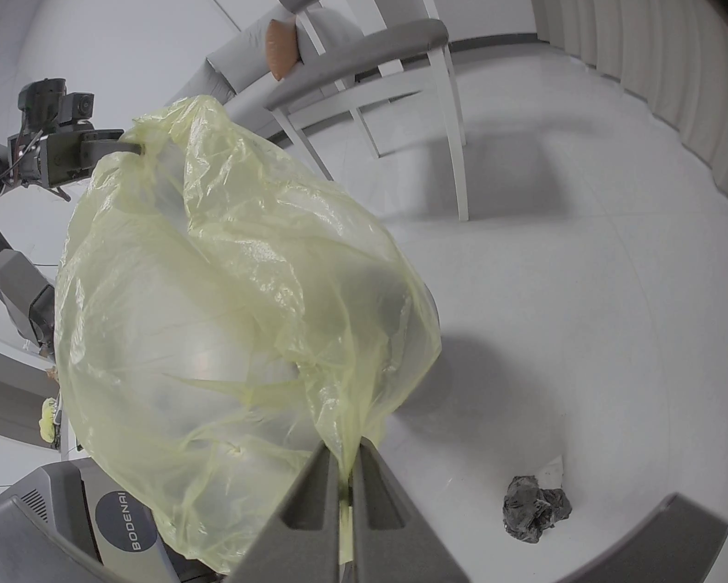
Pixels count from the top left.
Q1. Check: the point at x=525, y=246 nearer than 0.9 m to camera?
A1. Yes.

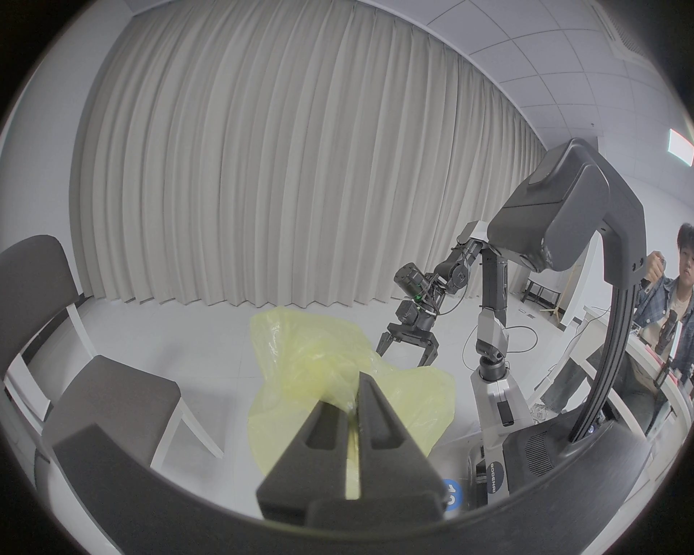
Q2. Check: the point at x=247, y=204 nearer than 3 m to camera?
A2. Yes.

